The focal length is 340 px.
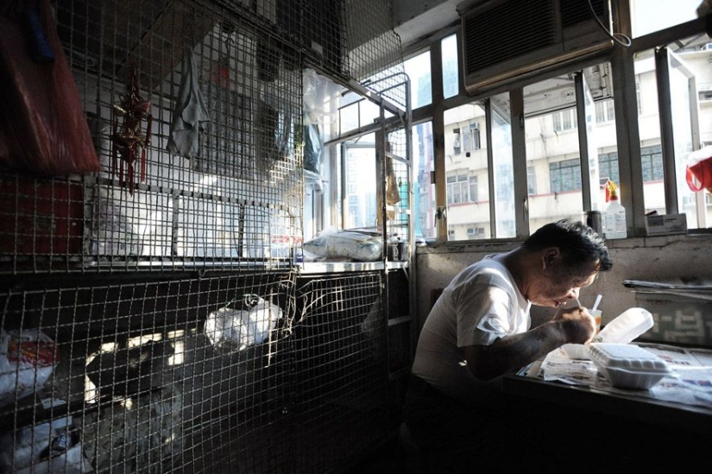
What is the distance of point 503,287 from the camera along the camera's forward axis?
3.87 feet

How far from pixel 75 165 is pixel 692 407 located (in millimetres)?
1639

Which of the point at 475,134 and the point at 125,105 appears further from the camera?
the point at 475,134

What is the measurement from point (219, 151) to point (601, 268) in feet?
5.29

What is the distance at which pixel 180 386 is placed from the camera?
6.39 feet

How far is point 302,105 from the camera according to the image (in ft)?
5.78

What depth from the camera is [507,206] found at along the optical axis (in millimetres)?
2508

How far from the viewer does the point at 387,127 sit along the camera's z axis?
2.76 m

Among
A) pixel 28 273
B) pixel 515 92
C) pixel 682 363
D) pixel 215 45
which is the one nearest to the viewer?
pixel 28 273

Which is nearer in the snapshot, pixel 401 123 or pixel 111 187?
pixel 111 187

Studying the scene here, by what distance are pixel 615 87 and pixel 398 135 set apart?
141cm

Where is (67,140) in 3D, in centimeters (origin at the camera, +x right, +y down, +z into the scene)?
(-78, -26, 92)

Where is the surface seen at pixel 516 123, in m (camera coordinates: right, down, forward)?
(1.14, -0.81, 2.43)

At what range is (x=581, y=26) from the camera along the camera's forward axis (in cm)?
208

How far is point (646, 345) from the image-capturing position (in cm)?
138

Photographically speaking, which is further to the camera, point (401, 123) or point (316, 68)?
point (401, 123)

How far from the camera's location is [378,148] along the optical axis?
3.25 metres

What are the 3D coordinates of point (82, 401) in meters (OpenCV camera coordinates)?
(-0.94, 0.57, 1.17)

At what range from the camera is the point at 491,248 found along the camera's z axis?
239cm

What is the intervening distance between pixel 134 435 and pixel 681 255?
2.85 meters

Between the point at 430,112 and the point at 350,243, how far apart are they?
55.3 inches

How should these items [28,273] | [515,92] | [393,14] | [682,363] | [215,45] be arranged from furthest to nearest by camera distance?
[393,14] → [515,92] → [215,45] → [682,363] → [28,273]

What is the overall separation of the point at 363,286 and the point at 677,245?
170 centimetres
